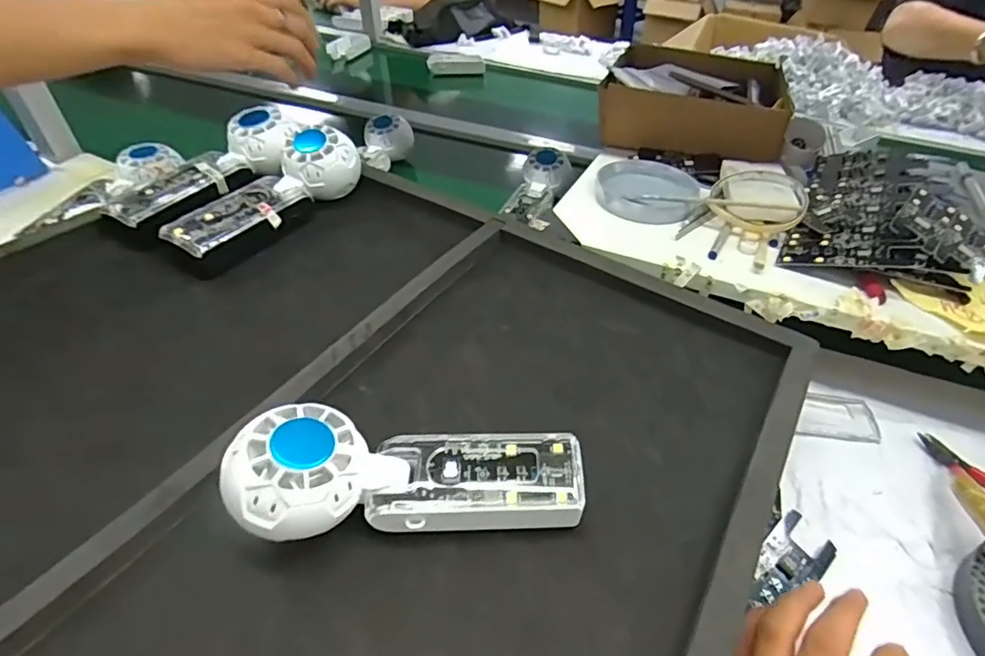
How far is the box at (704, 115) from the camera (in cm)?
67.2
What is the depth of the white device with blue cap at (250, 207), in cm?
44.5
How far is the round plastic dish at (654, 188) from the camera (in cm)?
52.3
